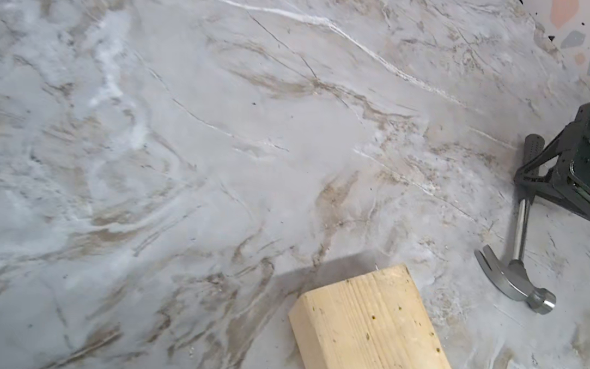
Find the real distance, not the image one, between the spot at pixel (585, 247) and the spot at pixel (403, 84).
1) 488 millimetres
2) 138 millimetres
3) 259 millimetres
4) 73 millimetres
3)
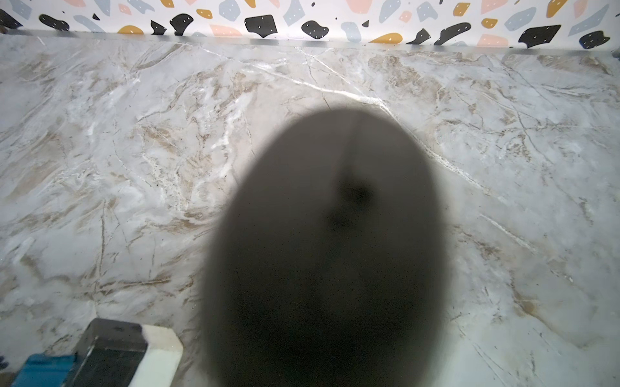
Find the real distance, not the image one, between the spot at pixel (533, 67) and the spot at pixel (67, 230).
1) 2035 millimetres
2) 1214 millimetres
3) 724 millimetres
3)
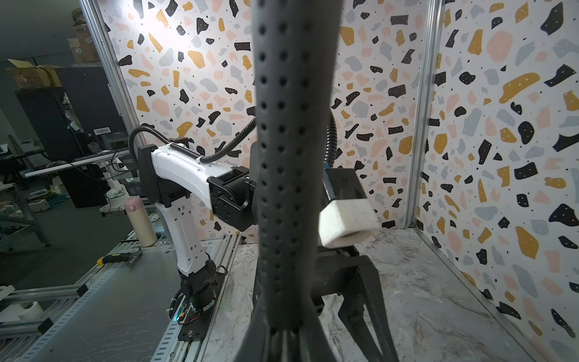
Find the real distance, not the image one, between the spot at pixel (239, 212) and the spot at pixel (469, 115).
1) 2917 millimetres
2) 310 millimetres
3) 655 millimetres
4) 1382 millimetres
3)
